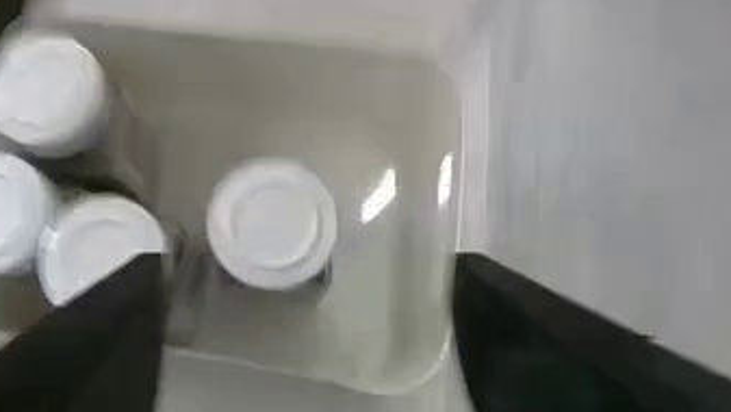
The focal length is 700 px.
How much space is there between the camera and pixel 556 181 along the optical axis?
0.360 meters

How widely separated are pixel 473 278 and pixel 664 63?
0.320 metres

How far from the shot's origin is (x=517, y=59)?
37.3cm

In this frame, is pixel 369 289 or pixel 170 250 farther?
pixel 369 289

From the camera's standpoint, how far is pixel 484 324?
0.096m

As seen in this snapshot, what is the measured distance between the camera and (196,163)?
1.121ft

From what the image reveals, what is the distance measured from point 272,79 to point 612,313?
0.624 ft

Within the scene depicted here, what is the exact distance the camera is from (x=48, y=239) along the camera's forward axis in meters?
0.221

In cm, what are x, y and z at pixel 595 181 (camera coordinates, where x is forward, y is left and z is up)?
(36.2, -10.9, 1.3)

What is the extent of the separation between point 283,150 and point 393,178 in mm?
56

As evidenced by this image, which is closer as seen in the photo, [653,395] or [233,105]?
[653,395]

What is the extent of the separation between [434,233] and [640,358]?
0.271 m

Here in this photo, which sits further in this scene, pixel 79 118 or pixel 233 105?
pixel 233 105

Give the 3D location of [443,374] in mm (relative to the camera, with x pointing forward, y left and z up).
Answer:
(336, -34, -77)

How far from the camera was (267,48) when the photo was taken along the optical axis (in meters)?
0.290

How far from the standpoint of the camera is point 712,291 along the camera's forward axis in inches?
13.92

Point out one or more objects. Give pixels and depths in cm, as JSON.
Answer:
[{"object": "tray", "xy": [389, 239], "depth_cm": 34.4}]

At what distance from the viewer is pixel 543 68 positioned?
0.373 metres
